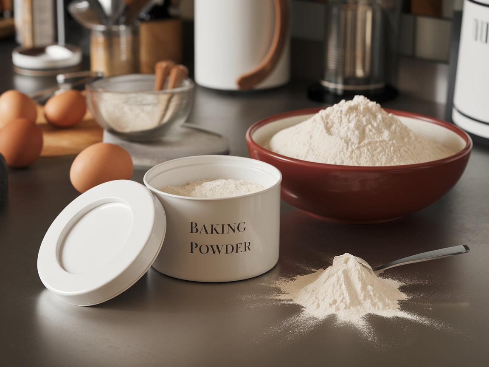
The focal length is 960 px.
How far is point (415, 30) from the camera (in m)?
1.320
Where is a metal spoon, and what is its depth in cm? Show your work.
Location: (422, 257)
Endpoints: (367, 268), (468, 247)
Apparent size = √((468 − 367)² + (268 − 247)²) = 103 px
True size ≈ 8.1 cm
Distance = focal length × true size ÷ apparent size = 960 × 8.1 ÷ 103 = 75.5 cm
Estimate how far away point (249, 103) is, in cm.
132.2
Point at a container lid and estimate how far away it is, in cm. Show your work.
Location: (102, 243)
Endpoints: (50, 290), (153, 195)
Apparent size = √((153 − 50)² + (290 − 195)²) = 140 px
True size ≈ 10.6 cm
Distance = focal length × true size ÷ apparent size = 960 × 10.6 ÷ 140 = 72.7 cm
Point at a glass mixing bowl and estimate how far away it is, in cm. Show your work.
Location: (139, 106)
Endpoints: (87, 102), (189, 110)
Apparent size = √((189 − 87)² + (110 − 102)²) = 102 px
True size ≈ 11.5 cm
Distance = focal length × true size ÷ apparent size = 960 × 11.5 ÷ 102 = 108.2 cm
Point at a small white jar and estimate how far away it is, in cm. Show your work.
Location: (218, 220)
Endpoints: (162, 163), (267, 270)
Apparent size = √((267 − 162)² + (270 − 163)²) = 150 px
True size ≈ 11.7 cm
Distance = focal length × true size ÷ apparent size = 960 × 11.7 ÷ 150 = 74.9 cm
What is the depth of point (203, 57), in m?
1.342
